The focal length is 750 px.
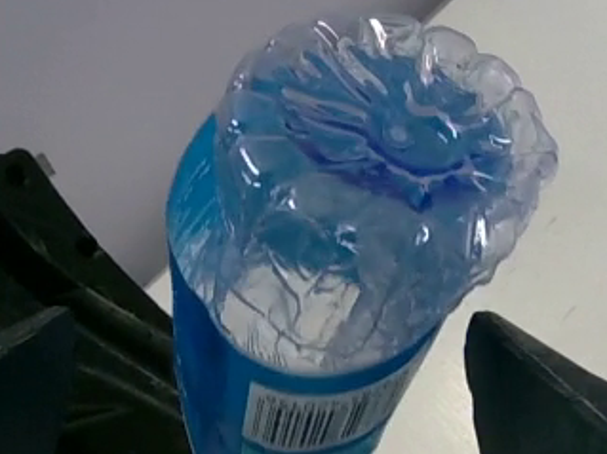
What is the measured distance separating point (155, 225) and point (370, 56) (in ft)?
2.552

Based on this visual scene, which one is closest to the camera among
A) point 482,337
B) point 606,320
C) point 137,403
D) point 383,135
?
point 383,135

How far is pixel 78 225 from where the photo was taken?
23.7 cm

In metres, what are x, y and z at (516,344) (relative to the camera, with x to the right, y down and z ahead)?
(0.034, 0.019, 0.120)

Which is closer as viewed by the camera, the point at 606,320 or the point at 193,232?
the point at 193,232

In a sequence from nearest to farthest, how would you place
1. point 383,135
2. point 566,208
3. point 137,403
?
point 383,135, point 137,403, point 566,208

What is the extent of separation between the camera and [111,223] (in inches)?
33.15

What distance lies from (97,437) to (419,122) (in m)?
0.156

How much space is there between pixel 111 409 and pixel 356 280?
0.439 feet

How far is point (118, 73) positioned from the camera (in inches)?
29.60

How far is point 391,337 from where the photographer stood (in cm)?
10.6

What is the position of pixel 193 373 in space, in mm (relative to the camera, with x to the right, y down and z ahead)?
(-19, 26, 130)

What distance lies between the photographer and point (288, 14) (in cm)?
81.3

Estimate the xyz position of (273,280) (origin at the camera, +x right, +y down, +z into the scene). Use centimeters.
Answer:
(-0.4, 0.8, 10.6)

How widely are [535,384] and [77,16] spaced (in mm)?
681

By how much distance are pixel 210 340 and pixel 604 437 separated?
59mm

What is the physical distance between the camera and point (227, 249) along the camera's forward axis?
108mm

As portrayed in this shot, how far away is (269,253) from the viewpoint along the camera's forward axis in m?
0.105

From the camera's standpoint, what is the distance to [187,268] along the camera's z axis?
114 millimetres

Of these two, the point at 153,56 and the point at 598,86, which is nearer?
the point at 598,86

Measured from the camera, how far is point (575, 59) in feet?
2.367

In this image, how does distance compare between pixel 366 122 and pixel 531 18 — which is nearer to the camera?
pixel 366 122

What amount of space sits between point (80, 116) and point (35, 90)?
0.054 meters
